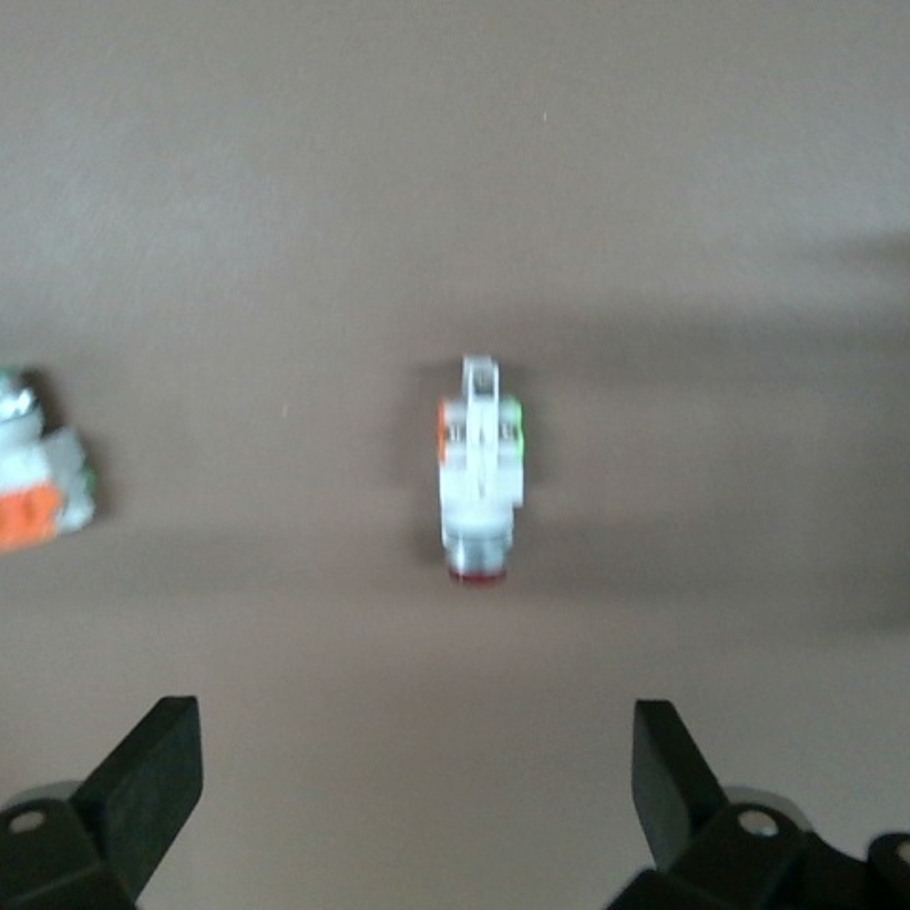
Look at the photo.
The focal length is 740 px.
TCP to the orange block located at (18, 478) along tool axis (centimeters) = 10.6
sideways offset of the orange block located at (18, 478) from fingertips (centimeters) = 15.2 left
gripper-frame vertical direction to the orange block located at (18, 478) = up
